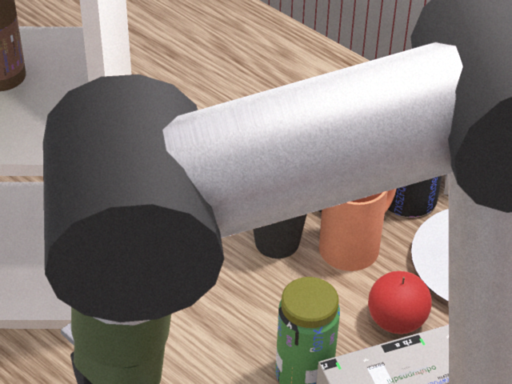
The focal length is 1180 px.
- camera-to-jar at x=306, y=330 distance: 1.19 m.
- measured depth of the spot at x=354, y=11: 1.95 m.
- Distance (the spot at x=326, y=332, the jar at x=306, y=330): 0.02 m.
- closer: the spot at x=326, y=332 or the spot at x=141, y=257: The spot at x=141, y=257.
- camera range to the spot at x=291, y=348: 1.22 m.
